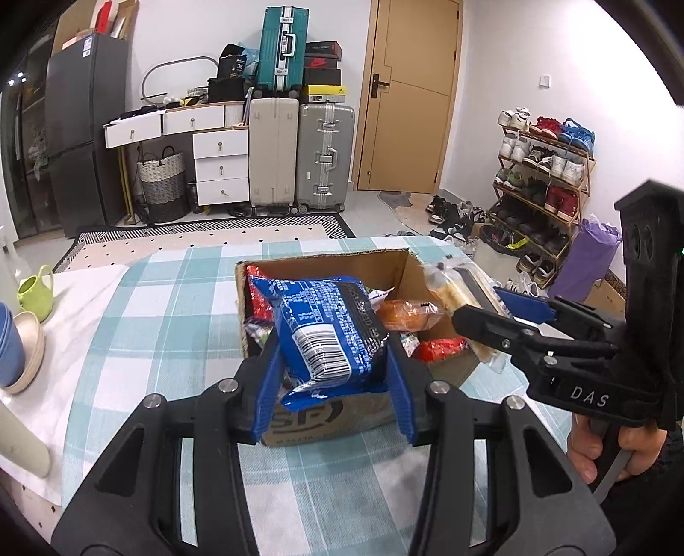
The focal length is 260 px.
(1) Judging from the image, how far is the cardboard box seen at [325, 419] from the point at [290, 140]?
Solution: That's roughly 1.82 m.
(2) How far into the scene is the cardboard box seen at [325, 419], counting from the camera?
Solution: I'd say 0.23 m.
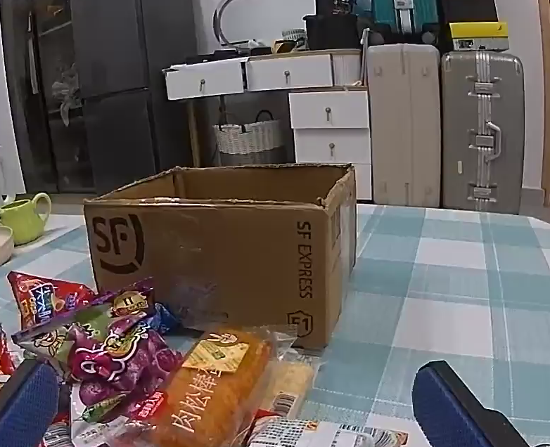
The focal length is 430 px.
(3) Judging from the image, how far is the orange bread packet seen at [215, 391] from the point at [520, 290]?
Solution: That's roughly 0.34 m.
(4) How far into the scene is the orange bread packet seen at [215, 391], counting from the camera?
Solution: I'd say 0.21 m.
